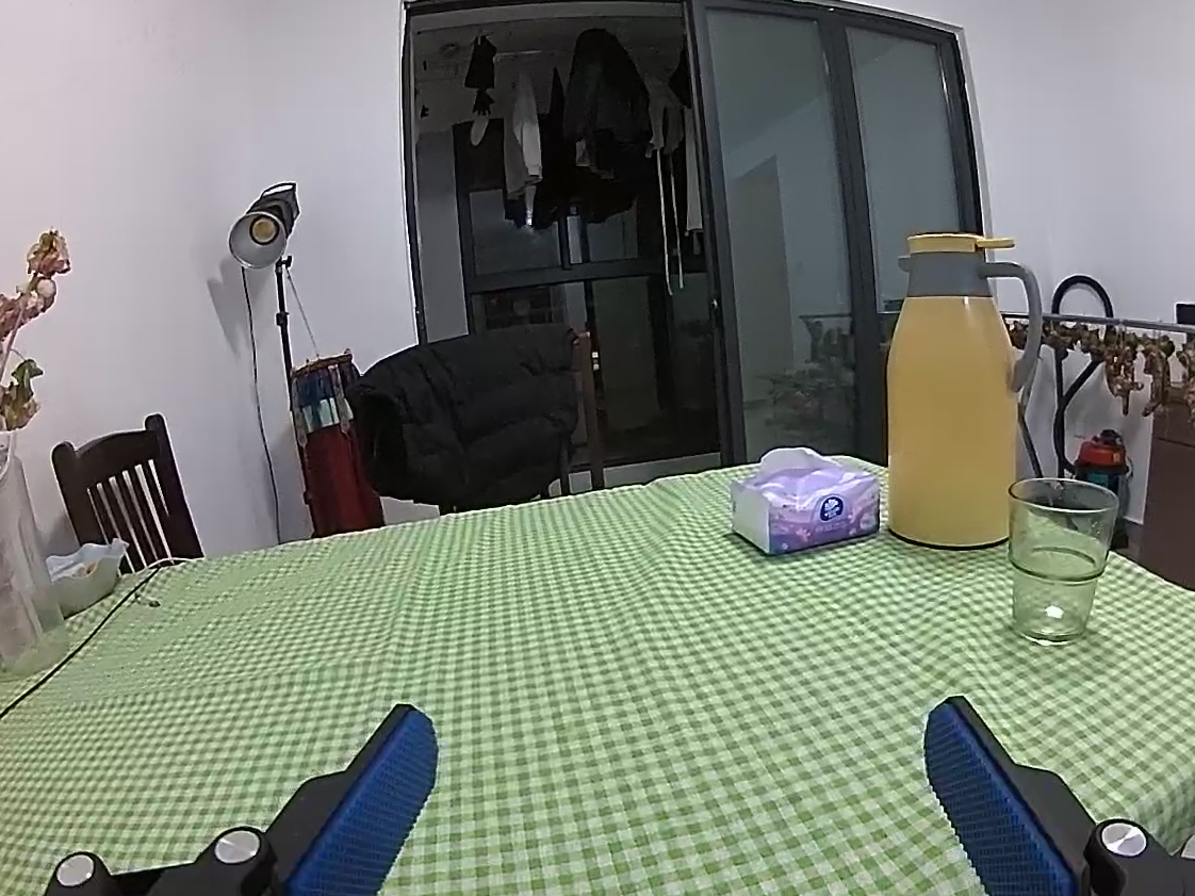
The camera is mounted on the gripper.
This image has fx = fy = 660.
Input: Which direction of camera yaw, left or right, would bring the yellow thermos closer to the middle of the image?
Output: right
Input: Could the gripper sweep through the whole left half of the photo and hit the purple tissue box at [802, 512]?
Output: no
